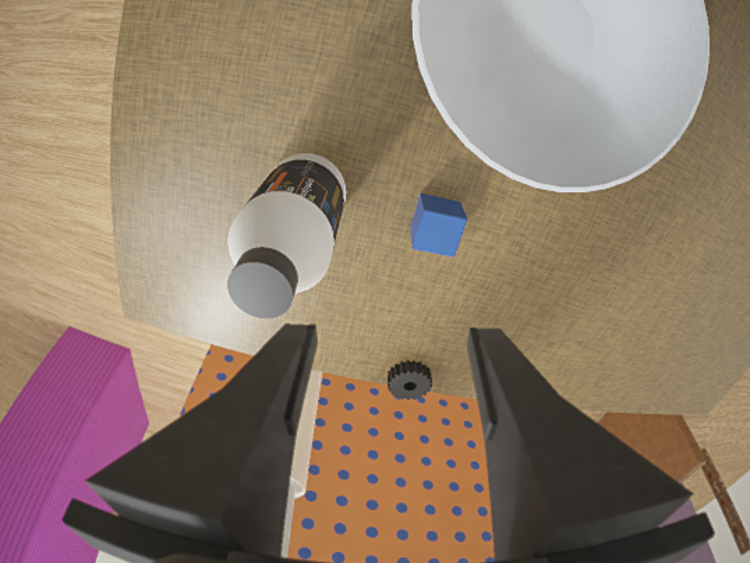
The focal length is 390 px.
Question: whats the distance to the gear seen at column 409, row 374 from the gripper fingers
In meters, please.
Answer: 0.249 meters, roughly.

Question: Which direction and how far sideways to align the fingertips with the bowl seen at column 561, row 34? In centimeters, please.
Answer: For the bowl seen at column 561, row 34: 10.4 centimeters to the right.

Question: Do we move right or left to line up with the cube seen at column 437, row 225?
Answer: Right, that's it.

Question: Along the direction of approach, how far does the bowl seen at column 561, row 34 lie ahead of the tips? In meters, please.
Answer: Roughly 0.169 meters.

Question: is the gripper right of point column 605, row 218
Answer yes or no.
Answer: No

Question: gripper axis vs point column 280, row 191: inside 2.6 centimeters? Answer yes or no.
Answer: No

